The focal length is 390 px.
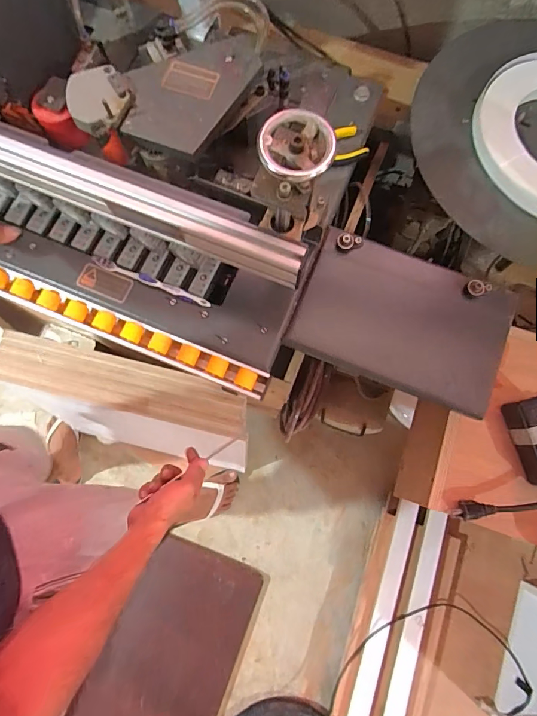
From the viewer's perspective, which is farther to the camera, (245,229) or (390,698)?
(390,698)

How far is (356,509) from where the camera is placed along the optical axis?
117.6 centimetres

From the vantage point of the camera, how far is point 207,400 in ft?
2.647

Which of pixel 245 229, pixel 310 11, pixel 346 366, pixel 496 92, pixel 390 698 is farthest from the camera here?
pixel 390 698

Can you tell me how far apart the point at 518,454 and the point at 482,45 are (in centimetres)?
67.6

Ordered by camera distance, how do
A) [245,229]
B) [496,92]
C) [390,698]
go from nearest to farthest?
[245,229], [496,92], [390,698]

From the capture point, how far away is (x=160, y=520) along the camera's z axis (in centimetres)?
52.5

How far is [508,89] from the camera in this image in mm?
637

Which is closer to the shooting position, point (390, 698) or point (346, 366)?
point (346, 366)

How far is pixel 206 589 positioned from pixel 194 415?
0.665 meters

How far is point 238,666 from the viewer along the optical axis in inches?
44.64

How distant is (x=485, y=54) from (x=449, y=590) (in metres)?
1.257

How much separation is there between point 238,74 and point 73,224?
0.317m

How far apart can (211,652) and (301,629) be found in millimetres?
259

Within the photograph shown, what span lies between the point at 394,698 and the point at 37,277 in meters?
1.276

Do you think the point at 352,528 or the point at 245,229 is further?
the point at 352,528

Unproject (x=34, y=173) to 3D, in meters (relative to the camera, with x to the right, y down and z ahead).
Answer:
(-0.276, -0.219, 0.465)

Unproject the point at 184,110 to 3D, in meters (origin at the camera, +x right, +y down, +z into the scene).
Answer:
(-0.111, -0.326, 0.518)

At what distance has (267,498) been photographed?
1219 mm

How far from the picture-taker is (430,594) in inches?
41.91

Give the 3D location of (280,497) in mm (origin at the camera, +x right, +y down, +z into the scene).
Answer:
(38, 432, 1216)

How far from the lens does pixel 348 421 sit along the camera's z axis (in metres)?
0.992

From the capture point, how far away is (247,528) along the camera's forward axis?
1.204m
